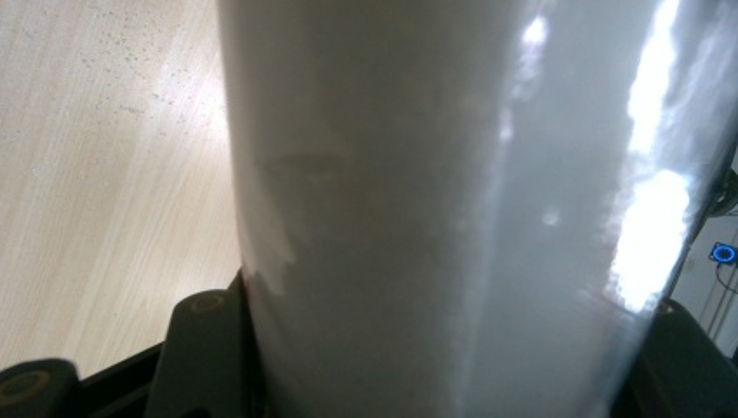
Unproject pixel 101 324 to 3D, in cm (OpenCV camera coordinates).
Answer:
(-17.8, 7.8, 25.1)

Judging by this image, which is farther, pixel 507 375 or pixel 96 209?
pixel 96 209

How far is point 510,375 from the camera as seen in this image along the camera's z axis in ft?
0.201

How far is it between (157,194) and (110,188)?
0.045 m

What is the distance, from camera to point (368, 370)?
6.2 centimetres

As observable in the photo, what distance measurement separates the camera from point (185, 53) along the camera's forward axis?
0.228 m

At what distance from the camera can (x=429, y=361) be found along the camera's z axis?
61 mm

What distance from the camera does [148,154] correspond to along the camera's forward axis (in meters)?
0.231

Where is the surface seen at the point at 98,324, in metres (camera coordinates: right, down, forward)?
(-0.177, 0.076, 0.247)

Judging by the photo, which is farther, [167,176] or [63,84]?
[167,176]

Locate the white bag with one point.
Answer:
(436, 199)

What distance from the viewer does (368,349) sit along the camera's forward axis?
0.202 feet

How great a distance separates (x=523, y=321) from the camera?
0.061 m

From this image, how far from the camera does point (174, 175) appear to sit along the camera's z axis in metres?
0.268

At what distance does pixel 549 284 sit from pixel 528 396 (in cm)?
1.9

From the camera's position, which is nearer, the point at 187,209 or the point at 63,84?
the point at 63,84

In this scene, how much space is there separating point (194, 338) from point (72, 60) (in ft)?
0.516

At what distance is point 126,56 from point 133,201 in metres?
0.089
